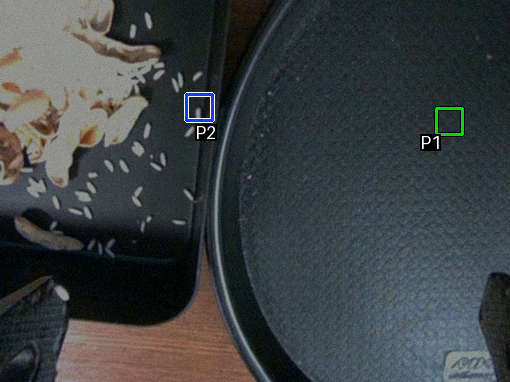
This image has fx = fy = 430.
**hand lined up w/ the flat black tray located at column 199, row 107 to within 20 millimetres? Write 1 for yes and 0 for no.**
0

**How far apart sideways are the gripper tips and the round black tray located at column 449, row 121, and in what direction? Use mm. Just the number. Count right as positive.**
87

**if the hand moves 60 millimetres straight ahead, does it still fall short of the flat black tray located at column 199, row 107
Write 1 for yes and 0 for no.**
1

